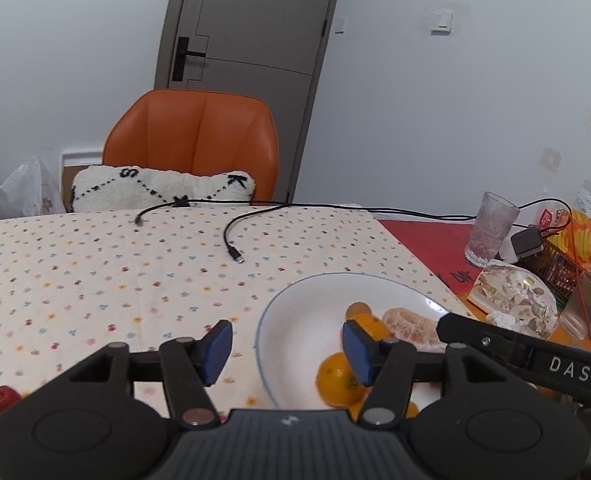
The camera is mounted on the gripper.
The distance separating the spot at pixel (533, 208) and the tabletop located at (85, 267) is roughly 934 mm.
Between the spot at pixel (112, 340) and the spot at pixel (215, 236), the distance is 204 mm.
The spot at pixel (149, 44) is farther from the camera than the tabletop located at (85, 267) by 872 mm.
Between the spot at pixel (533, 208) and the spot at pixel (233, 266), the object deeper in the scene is the spot at pixel (533, 208).
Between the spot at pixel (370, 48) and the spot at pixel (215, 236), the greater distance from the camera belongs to the spot at pixel (370, 48).
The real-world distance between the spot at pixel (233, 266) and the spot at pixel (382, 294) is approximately 165 mm.
